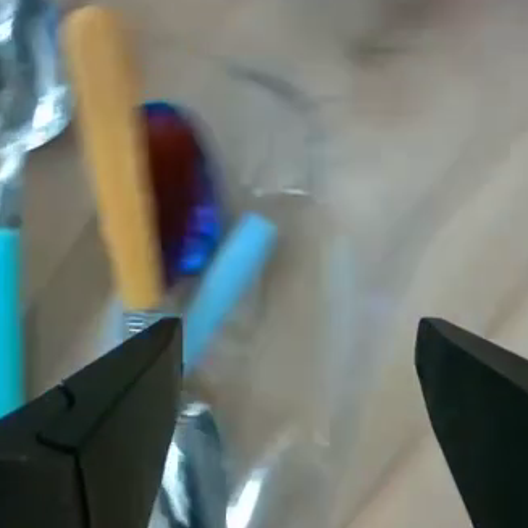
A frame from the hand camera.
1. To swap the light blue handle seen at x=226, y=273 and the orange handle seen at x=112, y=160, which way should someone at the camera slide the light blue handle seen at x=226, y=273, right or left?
left
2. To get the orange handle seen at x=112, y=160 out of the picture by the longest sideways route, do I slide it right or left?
right
